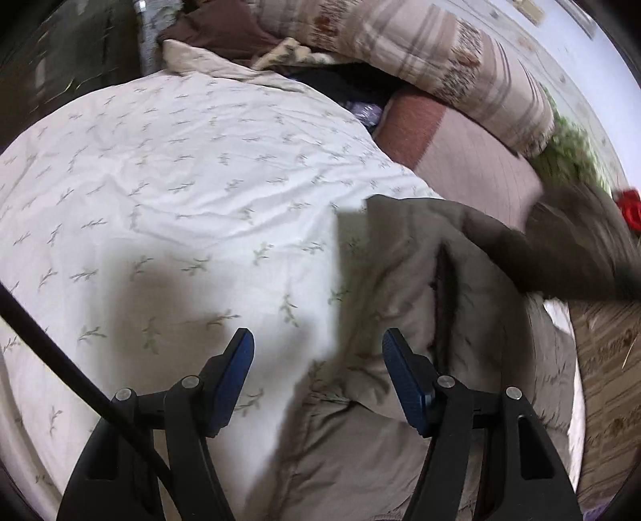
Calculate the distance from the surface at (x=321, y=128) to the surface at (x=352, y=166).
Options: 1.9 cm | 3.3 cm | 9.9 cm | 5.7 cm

9.9 cm

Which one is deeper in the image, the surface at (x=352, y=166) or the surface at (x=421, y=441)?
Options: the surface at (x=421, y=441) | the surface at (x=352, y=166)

the surface at (x=352, y=166)

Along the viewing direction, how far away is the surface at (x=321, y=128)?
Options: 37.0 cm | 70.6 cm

37.0 cm

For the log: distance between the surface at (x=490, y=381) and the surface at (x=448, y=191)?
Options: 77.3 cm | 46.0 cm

46.0 cm

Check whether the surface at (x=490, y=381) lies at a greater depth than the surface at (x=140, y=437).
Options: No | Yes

Yes

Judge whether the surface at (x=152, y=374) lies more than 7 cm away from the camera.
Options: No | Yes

Yes

